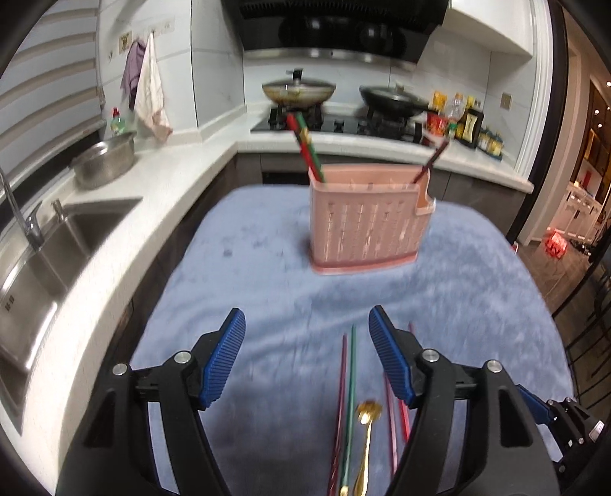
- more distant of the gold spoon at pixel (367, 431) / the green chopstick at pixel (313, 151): green chopstick
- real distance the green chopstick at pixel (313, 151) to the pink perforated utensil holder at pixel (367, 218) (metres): 0.112
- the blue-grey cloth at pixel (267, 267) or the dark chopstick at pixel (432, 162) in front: dark chopstick
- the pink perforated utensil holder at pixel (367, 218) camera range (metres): 0.296
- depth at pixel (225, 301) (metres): 0.311
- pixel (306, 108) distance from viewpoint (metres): 0.902
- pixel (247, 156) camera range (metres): 0.765
